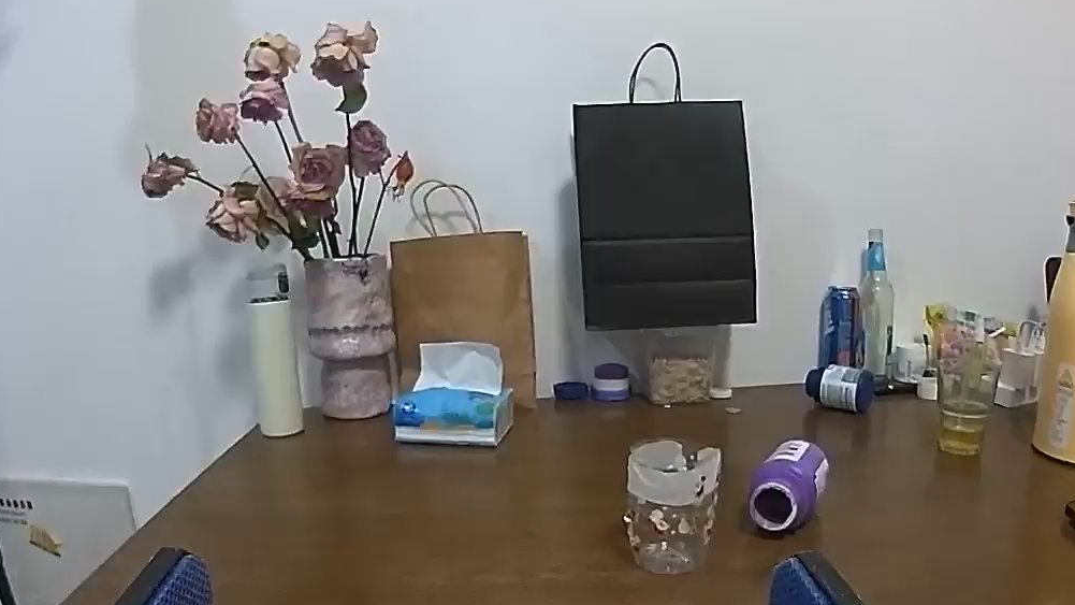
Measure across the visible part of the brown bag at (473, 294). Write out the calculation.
Real size ~ 20.8 cm
Edge pixels: (393, 299), (529, 291)
Apparent size = sqrt((529 - 393)**2 + (299 - 291)**2) = 136 px
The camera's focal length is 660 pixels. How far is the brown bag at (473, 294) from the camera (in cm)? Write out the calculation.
Distance from the camera = focal length * real size / apparent size = 660 * 20.8 / 136 = 100.9 cm
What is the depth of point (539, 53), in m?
0.98
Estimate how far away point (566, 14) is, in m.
0.96
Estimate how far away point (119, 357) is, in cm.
107.7
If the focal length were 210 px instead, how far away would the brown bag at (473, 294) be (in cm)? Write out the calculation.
Distance from the camera = focal length * real size / apparent size = 210 * 20.8 / 136 = 32.1 cm
